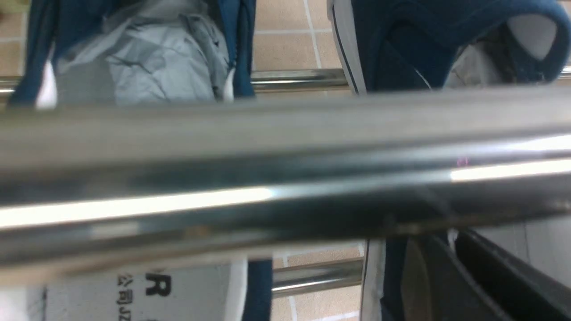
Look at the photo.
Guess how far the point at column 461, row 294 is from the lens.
8.8 cm
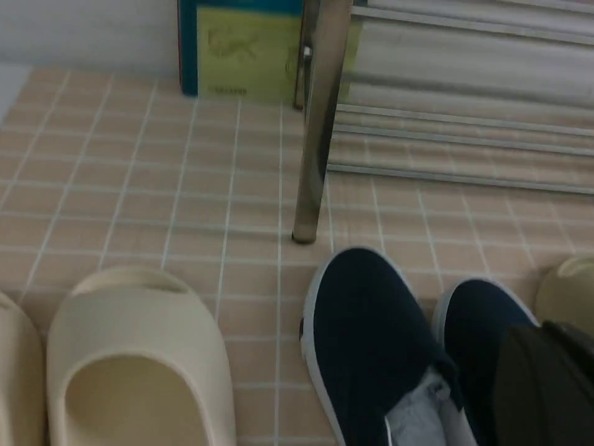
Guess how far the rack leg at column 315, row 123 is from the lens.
41.9 cm
